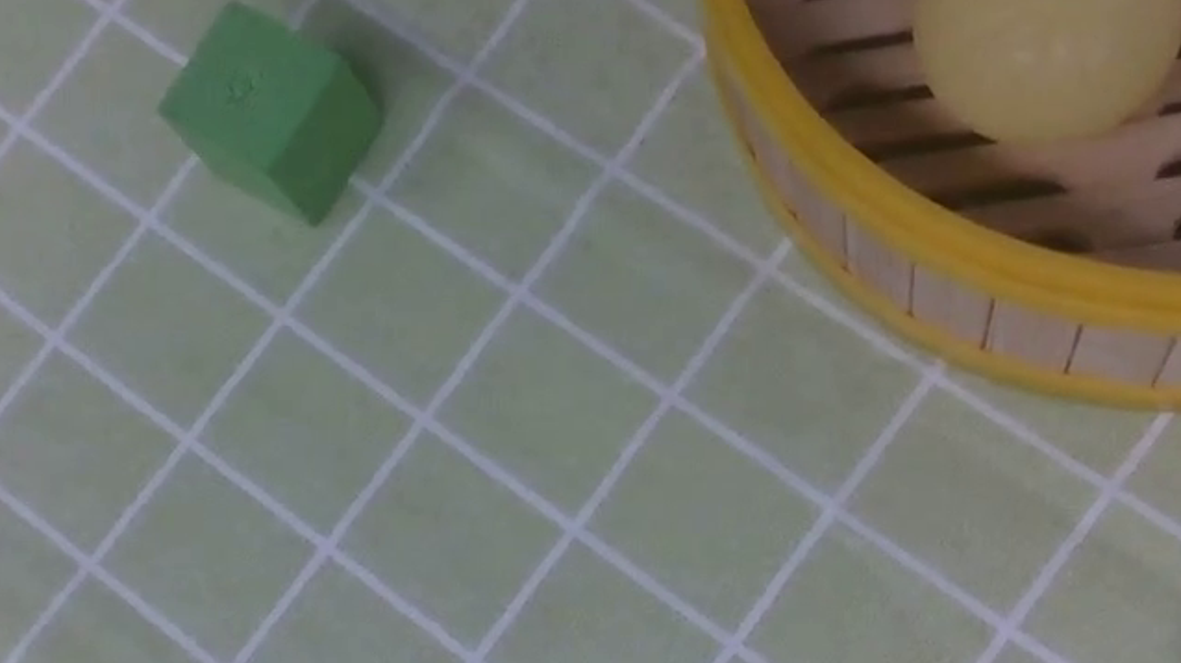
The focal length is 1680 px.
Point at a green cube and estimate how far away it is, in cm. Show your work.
Pixel: (271, 112)
Endpoints: (188, 60), (357, 164)
Size in the image = sqrt((357 - 188)**2 + (164 - 60)**2) = 198 px
Real size ~ 4.7 cm
Distance from the camera = focal length * real size / size in the image = 1680 * 4.7 / 198 = 39.9 cm
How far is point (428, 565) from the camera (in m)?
0.407
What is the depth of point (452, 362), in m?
0.417
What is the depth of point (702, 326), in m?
0.406
